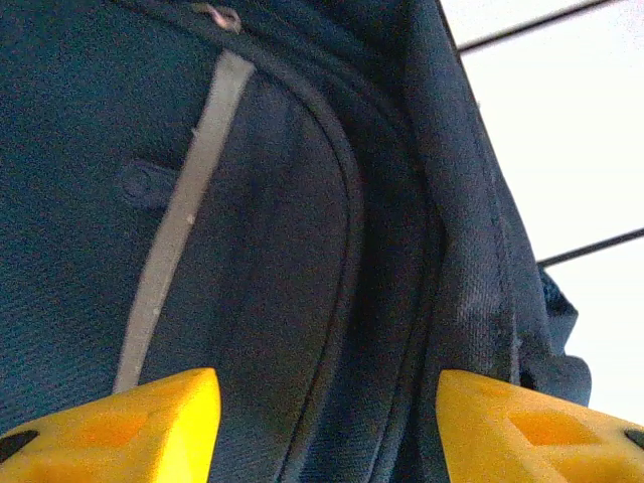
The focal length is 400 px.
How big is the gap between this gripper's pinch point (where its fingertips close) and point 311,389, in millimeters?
18

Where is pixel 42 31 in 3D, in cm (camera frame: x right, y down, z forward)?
(-8.5, -6.5, 12.1)

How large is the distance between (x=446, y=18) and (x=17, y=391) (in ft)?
0.696

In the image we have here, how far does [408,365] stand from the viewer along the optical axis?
0.342 feet

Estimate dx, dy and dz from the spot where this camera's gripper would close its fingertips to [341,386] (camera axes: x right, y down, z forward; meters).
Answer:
(0.005, 0.006, 0.017)

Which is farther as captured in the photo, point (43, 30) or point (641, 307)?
point (641, 307)

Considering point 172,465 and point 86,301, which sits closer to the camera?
point 172,465

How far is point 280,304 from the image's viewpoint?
0.375 ft

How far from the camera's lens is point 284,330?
11.4 cm

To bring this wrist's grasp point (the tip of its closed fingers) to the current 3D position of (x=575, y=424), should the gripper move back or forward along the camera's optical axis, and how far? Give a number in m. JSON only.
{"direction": "back", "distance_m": 0.025}

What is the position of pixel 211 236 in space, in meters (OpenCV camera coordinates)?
(-0.032, -0.002, 0.116)

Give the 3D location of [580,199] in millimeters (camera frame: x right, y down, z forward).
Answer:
(111, -19, 168)

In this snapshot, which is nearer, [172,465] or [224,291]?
[172,465]

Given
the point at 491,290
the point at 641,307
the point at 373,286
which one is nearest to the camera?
the point at 491,290

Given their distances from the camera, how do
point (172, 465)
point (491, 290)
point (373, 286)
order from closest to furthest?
point (172, 465) < point (491, 290) < point (373, 286)

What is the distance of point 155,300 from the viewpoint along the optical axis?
0.379 ft

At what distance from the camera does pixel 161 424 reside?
6.5 cm

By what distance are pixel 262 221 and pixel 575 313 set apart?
13.5cm

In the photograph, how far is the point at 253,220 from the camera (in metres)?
0.114

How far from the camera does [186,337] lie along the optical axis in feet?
0.384

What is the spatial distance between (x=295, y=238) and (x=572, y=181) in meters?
0.130

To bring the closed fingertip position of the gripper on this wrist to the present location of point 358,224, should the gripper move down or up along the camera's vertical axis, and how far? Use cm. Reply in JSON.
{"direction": "up", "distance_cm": 3.9}

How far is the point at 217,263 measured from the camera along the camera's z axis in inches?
4.60

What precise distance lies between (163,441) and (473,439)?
0.056 metres

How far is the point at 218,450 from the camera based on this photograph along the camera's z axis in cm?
11.5

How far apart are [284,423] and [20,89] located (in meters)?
0.128

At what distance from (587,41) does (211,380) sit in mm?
200
